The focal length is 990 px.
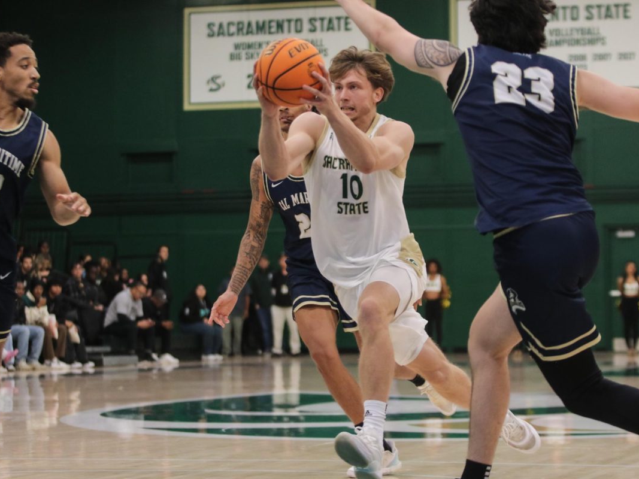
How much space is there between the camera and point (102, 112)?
23322mm

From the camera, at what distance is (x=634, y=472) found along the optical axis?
5.08 m

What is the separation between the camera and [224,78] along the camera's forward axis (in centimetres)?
2241

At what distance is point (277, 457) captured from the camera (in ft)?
19.0

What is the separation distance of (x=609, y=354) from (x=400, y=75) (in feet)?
25.0

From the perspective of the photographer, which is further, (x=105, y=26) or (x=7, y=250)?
(x=105, y=26)

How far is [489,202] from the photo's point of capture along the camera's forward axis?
3611 mm

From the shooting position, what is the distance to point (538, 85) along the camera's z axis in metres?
3.60

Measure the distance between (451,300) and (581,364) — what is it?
18229 mm

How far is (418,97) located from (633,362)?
8.27m

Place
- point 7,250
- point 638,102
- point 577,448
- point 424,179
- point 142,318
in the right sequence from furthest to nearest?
1. point 424,179
2. point 142,318
3. point 577,448
4. point 7,250
5. point 638,102

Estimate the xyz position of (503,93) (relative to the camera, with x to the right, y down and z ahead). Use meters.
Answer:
(0.68, -0.54, 3.62)

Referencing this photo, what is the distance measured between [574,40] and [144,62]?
976 centimetres

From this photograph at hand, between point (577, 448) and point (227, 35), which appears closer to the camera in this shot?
point (577, 448)

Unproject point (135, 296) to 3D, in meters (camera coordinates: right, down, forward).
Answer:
(-3.30, 1.02, 17.69)

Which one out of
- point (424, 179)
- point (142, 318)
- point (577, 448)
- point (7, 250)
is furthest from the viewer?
point (424, 179)

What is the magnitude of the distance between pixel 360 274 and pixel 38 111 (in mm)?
19673

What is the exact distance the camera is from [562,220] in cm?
351

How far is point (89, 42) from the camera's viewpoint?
23.4m

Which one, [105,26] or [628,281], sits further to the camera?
[105,26]

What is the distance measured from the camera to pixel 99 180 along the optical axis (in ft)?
76.0

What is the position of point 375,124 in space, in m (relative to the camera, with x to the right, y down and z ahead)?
(0.31, -0.63, 5.38)

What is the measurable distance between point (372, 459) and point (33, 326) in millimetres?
11812
